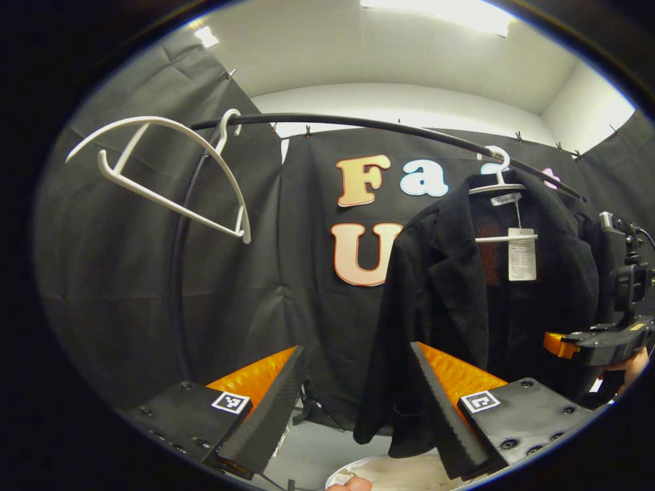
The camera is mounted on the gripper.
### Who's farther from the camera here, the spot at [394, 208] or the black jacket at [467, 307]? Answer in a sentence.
Between the black jacket at [467, 307] and the spot at [394, 208], the one that lies farther from the camera is the spot at [394, 208].

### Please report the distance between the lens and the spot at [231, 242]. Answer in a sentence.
From the viewpoint of this photo, the spot at [231, 242] is 777 millimeters away.

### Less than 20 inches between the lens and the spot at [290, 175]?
nope

